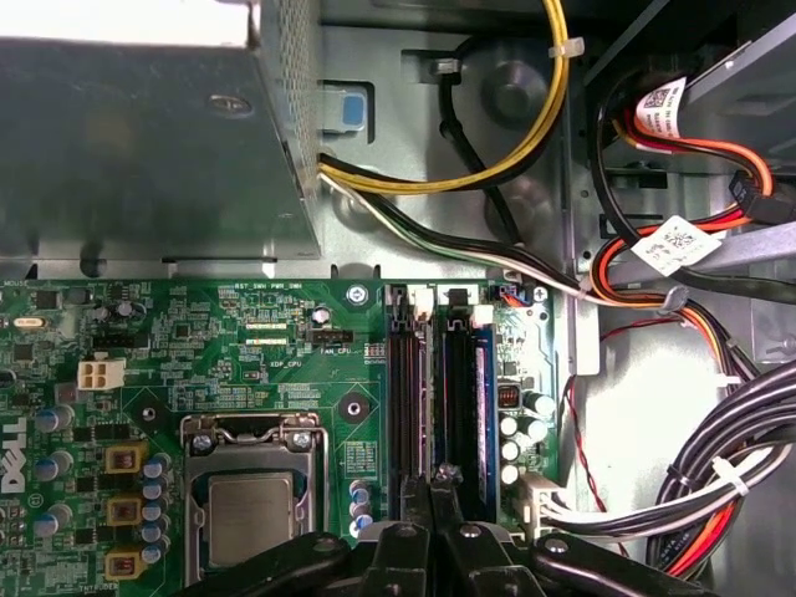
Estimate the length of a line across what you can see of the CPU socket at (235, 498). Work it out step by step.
Actual size ≈ 5.1 cm
Opposite edges: (185, 500), (328, 495)
Apparent size = sqrt((328 - 185)^2 + (500 - 495)^2) = 143 px
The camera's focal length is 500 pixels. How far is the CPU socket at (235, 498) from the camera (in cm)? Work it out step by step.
Distance = focal length * actual size / apparent size = 500 * 5.1 / 143 = 17.8 cm
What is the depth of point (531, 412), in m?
0.19
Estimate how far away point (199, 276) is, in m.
0.19
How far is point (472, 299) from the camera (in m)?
0.19
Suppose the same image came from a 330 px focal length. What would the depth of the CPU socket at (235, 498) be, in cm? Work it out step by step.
Distance = focal length * actual size / apparent size = 330 * 5.1 / 143 = 11.8 cm
